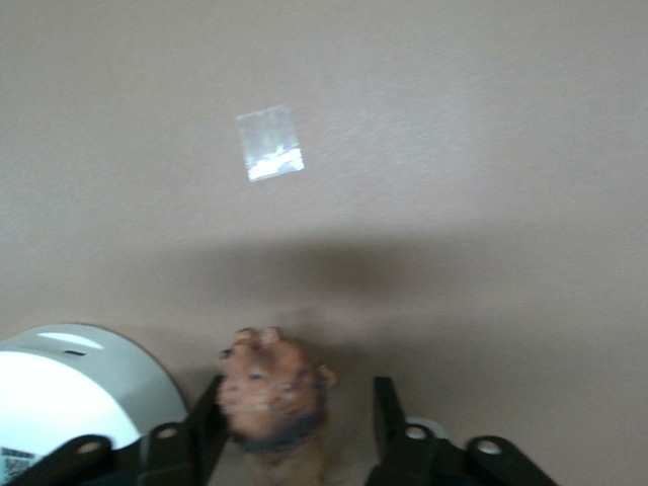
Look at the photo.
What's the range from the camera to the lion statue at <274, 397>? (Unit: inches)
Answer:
4.9
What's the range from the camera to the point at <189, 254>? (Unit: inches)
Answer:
7.1
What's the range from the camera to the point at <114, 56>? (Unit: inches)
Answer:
6.8
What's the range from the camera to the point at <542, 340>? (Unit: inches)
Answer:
6.9
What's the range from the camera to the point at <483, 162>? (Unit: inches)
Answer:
6.6
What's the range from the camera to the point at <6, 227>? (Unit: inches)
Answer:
7.2
